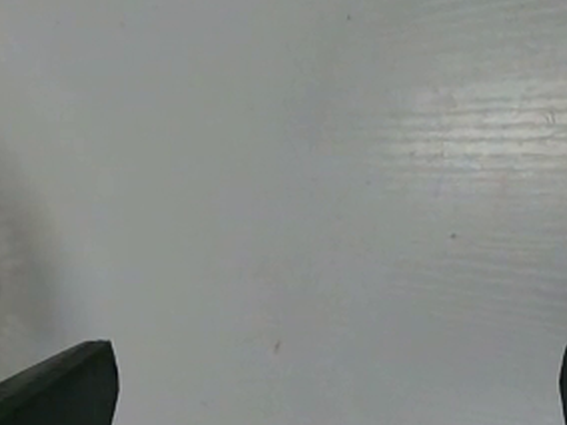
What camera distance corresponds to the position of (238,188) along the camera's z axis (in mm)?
337

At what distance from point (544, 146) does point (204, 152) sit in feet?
0.518

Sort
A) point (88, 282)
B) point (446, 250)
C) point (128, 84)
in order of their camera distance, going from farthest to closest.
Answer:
1. point (88, 282)
2. point (128, 84)
3. point (446, 250)

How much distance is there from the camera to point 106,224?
1.323 feet

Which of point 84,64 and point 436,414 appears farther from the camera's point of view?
point 84,64

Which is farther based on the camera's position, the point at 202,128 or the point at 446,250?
the point at 202,128

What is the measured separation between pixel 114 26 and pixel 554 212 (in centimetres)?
23.6

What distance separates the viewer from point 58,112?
1.386 feet

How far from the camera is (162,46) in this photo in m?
0.363

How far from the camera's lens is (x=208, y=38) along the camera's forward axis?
0.342m

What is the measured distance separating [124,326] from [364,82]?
18.8 centimetres

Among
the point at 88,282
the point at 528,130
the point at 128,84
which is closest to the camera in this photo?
the point at 528,130

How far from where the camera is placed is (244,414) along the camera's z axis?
0.345 meters

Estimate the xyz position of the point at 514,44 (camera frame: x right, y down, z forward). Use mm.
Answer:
(73, -53, 246)

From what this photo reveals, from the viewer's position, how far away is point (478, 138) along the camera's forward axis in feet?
0.844

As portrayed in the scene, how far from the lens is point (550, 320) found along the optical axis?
24.4 cm

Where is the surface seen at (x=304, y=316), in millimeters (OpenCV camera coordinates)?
(9, 42, 316)

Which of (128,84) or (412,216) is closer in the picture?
(412,216)

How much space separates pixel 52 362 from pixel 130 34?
0.270 metres

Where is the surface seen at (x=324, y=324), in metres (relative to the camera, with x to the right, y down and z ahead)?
(0.016, 0.044, 0.310)

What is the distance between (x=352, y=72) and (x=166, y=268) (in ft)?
0.454

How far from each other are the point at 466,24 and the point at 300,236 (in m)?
0.106

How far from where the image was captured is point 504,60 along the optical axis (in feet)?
0.817
